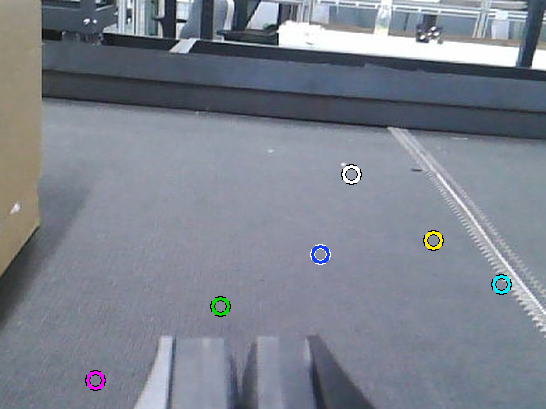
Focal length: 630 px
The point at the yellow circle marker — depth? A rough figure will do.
around 57 cm
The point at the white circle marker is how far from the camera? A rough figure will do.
around 74 cm
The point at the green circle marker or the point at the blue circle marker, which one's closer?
the point at the green circle marker
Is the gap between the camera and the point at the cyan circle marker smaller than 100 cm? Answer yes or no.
yes
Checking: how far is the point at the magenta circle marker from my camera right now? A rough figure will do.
around 34 cm
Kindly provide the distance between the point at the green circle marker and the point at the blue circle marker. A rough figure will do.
around 13 cm
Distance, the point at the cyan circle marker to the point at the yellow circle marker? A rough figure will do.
around 8 cm
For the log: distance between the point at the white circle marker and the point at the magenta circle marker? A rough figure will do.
around 46 cm
